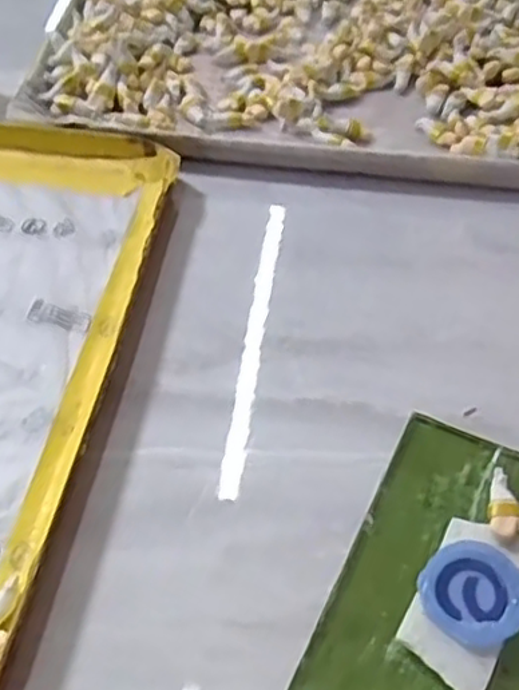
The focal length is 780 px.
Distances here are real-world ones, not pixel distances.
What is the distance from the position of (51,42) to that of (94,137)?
71 millimetres

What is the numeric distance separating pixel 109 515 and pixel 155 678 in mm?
50

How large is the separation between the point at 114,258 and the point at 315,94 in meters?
0.125

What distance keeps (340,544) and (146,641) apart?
0.188 feet

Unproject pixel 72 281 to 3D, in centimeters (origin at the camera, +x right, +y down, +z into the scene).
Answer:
(-6.4, -2.1, 27.4)

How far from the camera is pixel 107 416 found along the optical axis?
0.243m

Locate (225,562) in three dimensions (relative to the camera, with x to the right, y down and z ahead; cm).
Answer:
(-0.9, 6.0, 21.2)

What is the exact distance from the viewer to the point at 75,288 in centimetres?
27.3

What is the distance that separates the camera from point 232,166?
321mm

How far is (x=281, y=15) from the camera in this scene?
1.321 ft

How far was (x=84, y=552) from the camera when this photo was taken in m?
0.215

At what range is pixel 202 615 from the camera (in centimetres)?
20.2

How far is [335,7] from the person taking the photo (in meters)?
0.402

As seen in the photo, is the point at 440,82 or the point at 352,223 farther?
the point at 440,82

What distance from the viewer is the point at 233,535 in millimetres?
217

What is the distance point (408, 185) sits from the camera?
0.316 meters

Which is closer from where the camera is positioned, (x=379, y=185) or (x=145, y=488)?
(x=145, y=488)

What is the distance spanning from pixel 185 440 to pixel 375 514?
63mm

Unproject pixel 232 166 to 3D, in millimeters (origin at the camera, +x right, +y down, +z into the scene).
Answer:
(-11, -72, 321)

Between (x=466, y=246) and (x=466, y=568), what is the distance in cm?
13.9

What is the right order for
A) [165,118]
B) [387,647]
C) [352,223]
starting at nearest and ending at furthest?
[387,647] < [352,223] < [165,118]

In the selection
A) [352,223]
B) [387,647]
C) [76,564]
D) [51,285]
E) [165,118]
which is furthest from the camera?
[165,118]

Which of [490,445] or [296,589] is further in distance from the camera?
[490,445]
